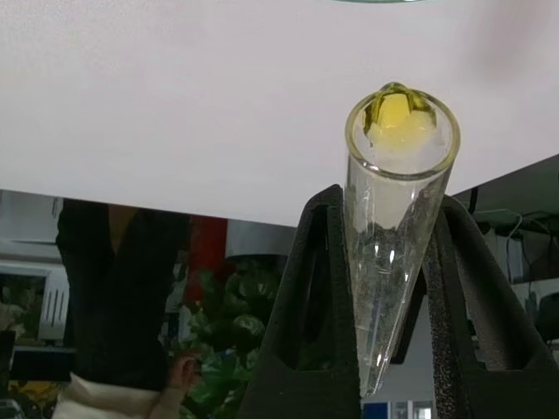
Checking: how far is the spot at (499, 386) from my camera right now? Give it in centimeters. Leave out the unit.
7.5

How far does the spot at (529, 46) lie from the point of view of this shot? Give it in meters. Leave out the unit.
0.204

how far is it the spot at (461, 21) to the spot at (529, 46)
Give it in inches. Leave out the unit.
1.3

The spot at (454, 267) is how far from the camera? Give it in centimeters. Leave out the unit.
10.3

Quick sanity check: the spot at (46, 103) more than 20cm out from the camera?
yes

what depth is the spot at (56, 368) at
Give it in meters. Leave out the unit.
2.664

